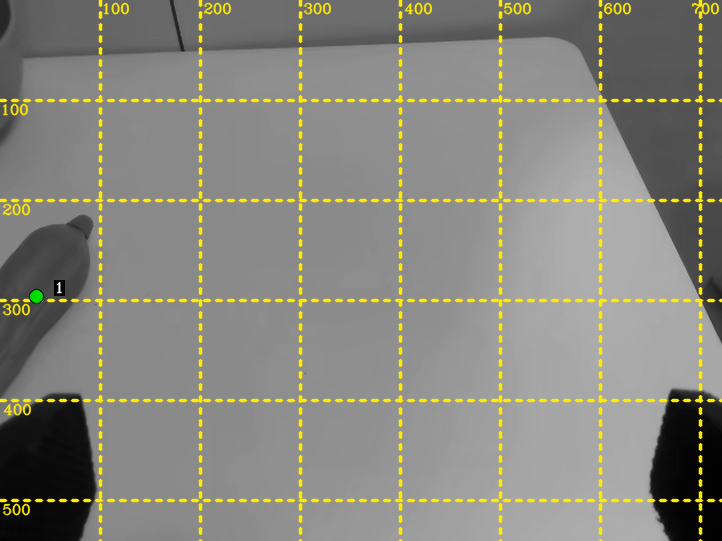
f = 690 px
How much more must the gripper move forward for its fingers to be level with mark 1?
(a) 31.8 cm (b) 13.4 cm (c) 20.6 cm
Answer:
a
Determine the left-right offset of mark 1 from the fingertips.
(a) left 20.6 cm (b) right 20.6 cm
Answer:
a
